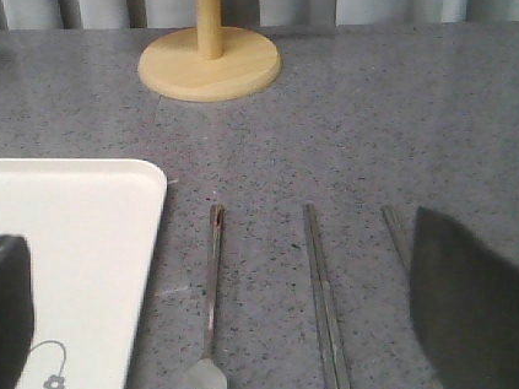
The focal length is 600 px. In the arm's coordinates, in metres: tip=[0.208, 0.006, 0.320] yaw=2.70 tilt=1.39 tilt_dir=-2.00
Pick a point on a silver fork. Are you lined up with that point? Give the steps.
Silver fork: at (205, 383)
Where the gripper would land if it went straight down: below the picture
Gap right in the picture ≈ -0.028 m
Gap up in the picture ≈ 0.122 m
Picture right, in the arm's axes = (cos(yaw), sin(yaw)) = (cos(2.70), sin(2.70)) = (-0.904, 0.427)
Picture up, in the arm's axes = (-sin(yaw), cos(yaw)) = (-0.427, -0.904)
Move = gap right × picture right + gap up × picture up = -0.028 × (-0.904, 0.427) + 0.122 × (-0.427, -0.904) = (-0.027, -0.122) m
Target = tip + move = (0.208, 0.006) + (-0.027, -0.122) = (0.181, -0.116) m
Distance to move = √((-0.027)² + (-0.122)²) = 0.125 m
Lined up (within 0.02 m)? 0.125 ≥ 0.02, so no
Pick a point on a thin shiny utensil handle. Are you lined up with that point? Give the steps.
Thin shiny utensil handle: at (219, 211)
Where the gripper would land if it went straight down: below the picture
Gap right in the picture ≈ -0.021 m
Gap up in the picture ≈ 0.257 m
Picture right, in the arm's axes = (cos(yaw), sin(yaw)) = (cos(2.70), sin(2.70)) = (-0.904, 0.427)
Picture up, in the arm's axes = (-sin(yaw), cos(yaw)) = (-0.427, -0.904)
Move = gap right × picture right + gap up × picture up = -0.021 × (-0.904, 0.427) + 0.257 × (-0.427, -0.904) = (-0.091, -0.241) m
Target = tip + move = (0.208, 0.006) + (-0.091, -0.241) = (0.117, -0.235) m
Distance to move = √((-0.091)² + (-0.241)²) = 0.258 m
Lined up (within 0.02 m)? 0.258 ≥ 0.02, so no
